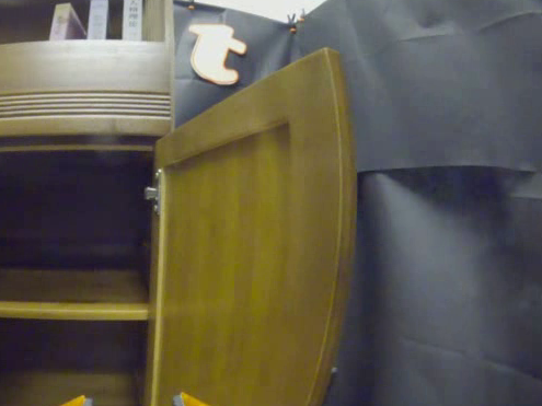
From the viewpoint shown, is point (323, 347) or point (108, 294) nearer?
point (323, 347)

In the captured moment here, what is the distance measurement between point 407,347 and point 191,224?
68.8cm

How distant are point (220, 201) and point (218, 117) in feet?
0.22

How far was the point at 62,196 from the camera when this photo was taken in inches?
24.78

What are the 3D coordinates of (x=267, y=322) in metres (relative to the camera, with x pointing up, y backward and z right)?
(-0.069, -0.173, 0.001)

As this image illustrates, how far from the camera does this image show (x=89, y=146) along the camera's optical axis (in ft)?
1.18

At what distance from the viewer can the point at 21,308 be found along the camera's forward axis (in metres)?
0.32

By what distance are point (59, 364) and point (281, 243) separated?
762 mm

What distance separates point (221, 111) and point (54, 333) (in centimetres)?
71.9

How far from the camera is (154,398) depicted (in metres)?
0.34

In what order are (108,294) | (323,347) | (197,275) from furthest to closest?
1. (108,294)
2. (197,275)
3. (323,347)

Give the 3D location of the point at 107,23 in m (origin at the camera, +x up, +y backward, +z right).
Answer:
(0.464, -0.621, -0.295)

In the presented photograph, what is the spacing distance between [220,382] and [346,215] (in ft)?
0.53

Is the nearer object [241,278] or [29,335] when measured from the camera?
[241,278]

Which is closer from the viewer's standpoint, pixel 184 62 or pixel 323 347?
pixel 323 347

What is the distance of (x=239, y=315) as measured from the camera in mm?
201

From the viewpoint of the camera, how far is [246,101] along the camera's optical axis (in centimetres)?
20.3

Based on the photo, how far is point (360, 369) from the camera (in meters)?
0.87

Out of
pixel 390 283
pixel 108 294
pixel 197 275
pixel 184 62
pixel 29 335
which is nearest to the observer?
pixel 197 275

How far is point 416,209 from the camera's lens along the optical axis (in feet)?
2.60

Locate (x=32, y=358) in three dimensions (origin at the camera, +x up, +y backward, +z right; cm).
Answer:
(-40.4, -58.7, -52.7)

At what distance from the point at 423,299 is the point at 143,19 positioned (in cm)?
91.0

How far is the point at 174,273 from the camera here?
0.32 metres
